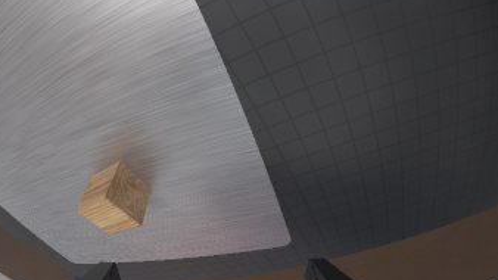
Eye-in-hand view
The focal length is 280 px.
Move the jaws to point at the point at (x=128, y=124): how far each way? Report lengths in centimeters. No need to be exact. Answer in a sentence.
Centering the claw on the point at (x=128, y=124) means moving it 6cm left and 4cm up.
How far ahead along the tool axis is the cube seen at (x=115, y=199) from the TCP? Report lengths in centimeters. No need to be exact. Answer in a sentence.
The fingertips would come level with the cube seen at (x=115, y=199) after a forward move of 8cm.
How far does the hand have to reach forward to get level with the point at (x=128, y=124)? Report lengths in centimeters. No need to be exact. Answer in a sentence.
Moving straight along its axis, the tool tip reaches the level of the point at (x=128, y=124) after 9cm.
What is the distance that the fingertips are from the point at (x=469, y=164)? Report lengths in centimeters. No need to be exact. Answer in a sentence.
The point at (x=469, y=164) is located 23cm from the end effector's fingertips.
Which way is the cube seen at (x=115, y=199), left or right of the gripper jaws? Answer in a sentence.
Relative to the end effector, the cube seen at (x=115, y=199) falls on the left.
